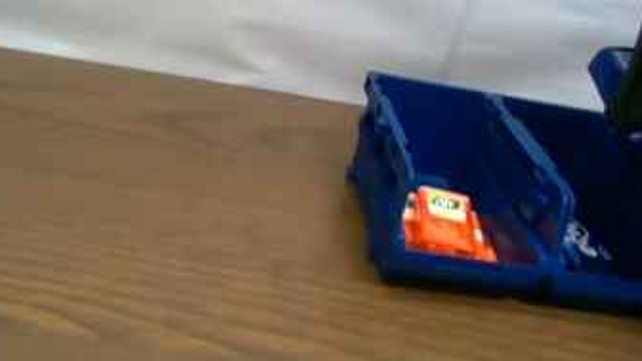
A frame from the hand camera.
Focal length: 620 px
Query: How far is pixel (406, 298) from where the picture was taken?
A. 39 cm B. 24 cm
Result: A. 39 cm
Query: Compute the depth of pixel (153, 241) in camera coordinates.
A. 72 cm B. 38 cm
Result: B. 38 cm
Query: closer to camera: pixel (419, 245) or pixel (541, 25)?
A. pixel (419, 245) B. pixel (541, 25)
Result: A. pixel (419, 245)
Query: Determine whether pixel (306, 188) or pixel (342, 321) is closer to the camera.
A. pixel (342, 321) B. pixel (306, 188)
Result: A. pixel (342, 321)
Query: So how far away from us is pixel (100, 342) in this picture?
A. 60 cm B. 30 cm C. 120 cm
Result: B. 30 cm
